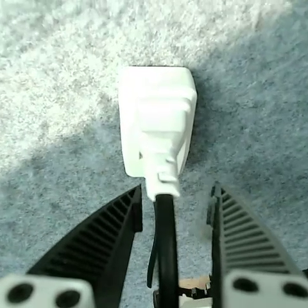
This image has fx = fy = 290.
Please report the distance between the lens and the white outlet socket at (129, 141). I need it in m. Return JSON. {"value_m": 0.119}
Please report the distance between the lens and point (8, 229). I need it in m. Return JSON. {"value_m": 0.187}
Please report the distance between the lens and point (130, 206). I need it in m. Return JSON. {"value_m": 0.117}
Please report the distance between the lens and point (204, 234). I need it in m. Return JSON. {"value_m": 0.204}
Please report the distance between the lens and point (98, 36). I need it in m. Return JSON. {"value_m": 0.111}
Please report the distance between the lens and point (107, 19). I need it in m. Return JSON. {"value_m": 0.108}
